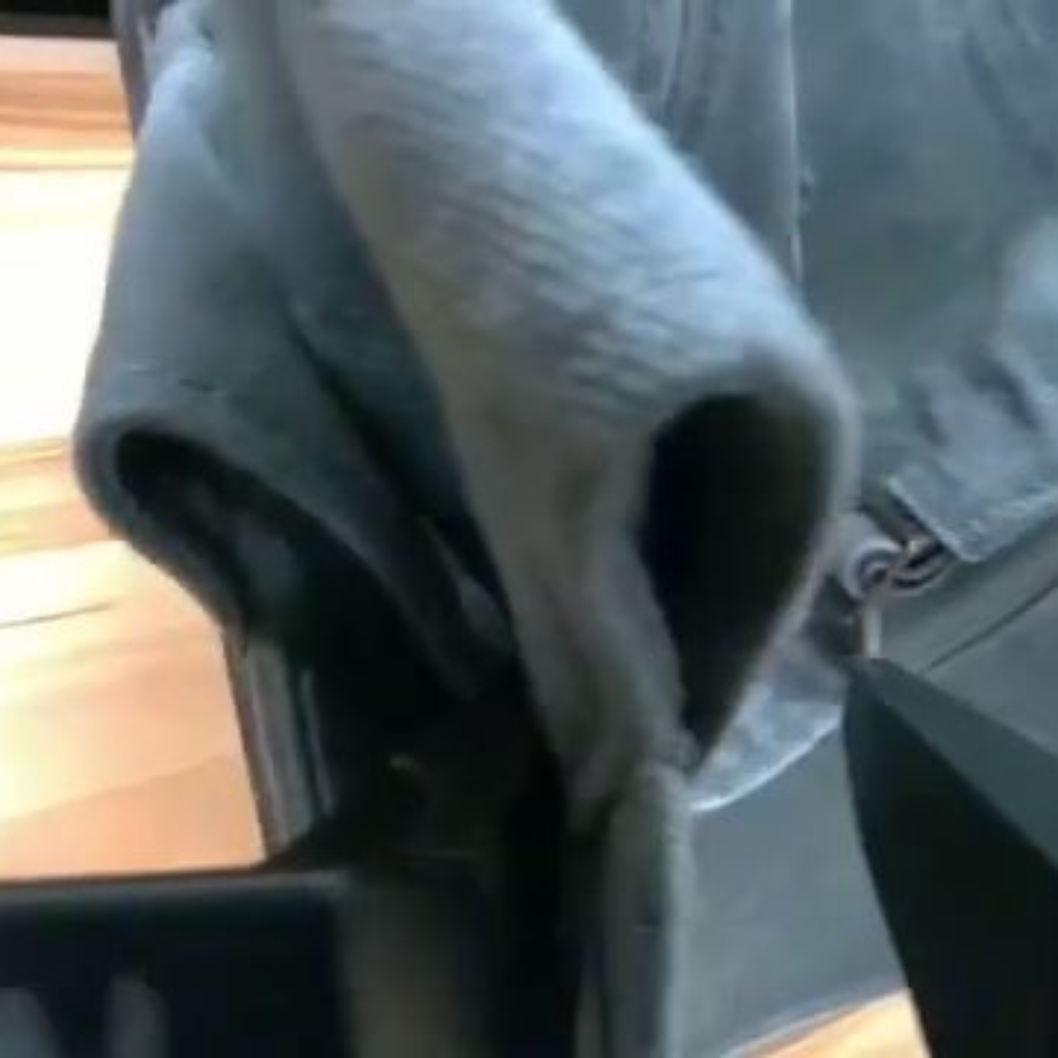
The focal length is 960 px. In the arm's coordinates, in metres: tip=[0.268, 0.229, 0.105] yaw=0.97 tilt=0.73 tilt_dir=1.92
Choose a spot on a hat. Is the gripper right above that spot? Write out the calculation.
Hat: pixel (621, 559)
Going straight down, the gripper lands at: (478, 728)
Error right in the picture ≈ -0.030 m (measured in the arm's xy plane; from this camera angle, the point appears right of the landing spot)
Error up in the picture ≈ 0.008 m
Picture right, in the arm's axes = (cos(yaw), sin(yaw)) = (cos(0.97), sin(0.97)) = (0.565, 0.825)
Picture up, in the arm's axes = (-sin(yaw), cos(yaw)) = (-0.825, 0.565)
Move = error right × picture right + error up × picture up = -0.030 × (0.565, 0.825) + 0.008 × (-0.825, 0.565) = (-0.024, -0.020) m
Target = tip + move = (0.268, 0.229) + (-0.024, -0.020) = (0.244, 0.209) m
Length of the move = √((-0.024)² + (-0.020)²) = 0.031 m
Lined up (within 0.02 m)? 0.031 ≥ 0.02, so no
